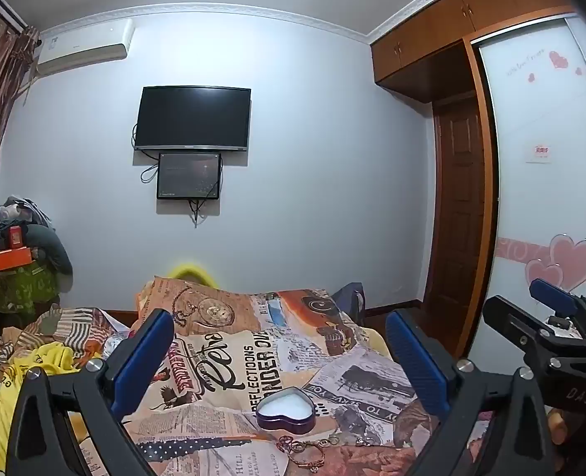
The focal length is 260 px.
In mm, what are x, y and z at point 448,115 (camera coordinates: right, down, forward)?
(1431, -1114, 1810)

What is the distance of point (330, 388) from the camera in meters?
0.450

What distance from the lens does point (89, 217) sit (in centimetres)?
126.9

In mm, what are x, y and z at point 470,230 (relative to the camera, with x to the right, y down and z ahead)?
(1446, -60, 1703)

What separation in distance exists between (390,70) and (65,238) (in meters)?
2.703

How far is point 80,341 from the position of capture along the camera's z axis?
2.255 feet

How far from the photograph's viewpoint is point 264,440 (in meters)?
0.291

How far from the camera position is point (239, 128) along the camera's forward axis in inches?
57.98

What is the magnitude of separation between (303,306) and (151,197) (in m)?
1.153

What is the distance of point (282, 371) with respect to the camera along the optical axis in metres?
0.505

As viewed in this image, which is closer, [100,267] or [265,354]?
[265,354]

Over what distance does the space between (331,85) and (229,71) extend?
0.778m

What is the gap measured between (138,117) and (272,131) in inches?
35.38

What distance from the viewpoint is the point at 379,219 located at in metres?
1.991

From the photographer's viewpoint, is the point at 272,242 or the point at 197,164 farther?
the point at 272,242

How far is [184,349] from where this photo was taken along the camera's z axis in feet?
1.901

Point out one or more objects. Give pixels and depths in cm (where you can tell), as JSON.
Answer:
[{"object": "orange box", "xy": [13, 258]}, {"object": "newspaper-print cover", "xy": [238, 345], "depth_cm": 57.7}, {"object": "wardrobe", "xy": [549, 159]}, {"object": "purple heart-shaped tin", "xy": [286, 411], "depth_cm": 36.0}]

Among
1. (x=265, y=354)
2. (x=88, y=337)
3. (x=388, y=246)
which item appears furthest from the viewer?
(x=388, y=246)
